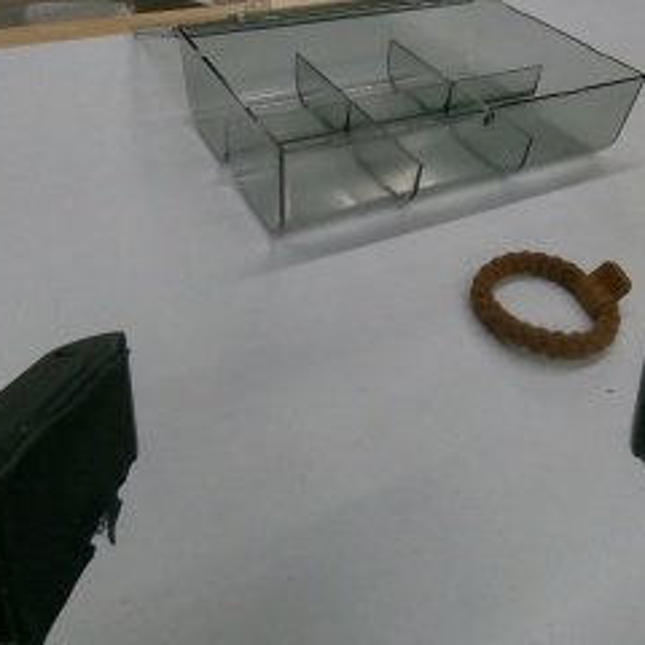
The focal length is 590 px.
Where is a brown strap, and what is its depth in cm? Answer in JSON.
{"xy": [597, 288], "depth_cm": 21.3}
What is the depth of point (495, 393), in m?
0.190
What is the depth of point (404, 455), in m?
0.172
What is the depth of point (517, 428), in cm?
18.1
